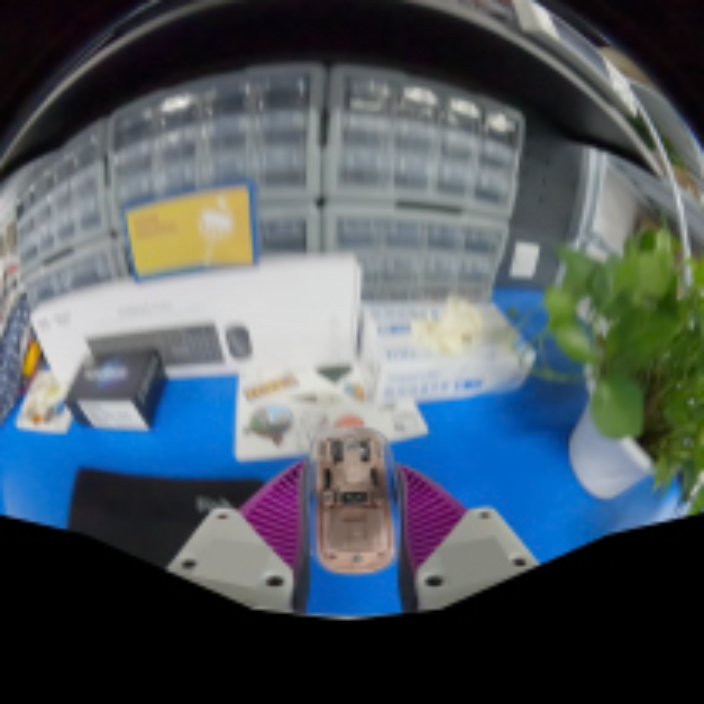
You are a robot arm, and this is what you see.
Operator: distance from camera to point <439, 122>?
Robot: 27.4 cm
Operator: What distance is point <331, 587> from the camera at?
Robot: 17.9 cm
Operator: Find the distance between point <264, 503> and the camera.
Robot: 10.7 cm
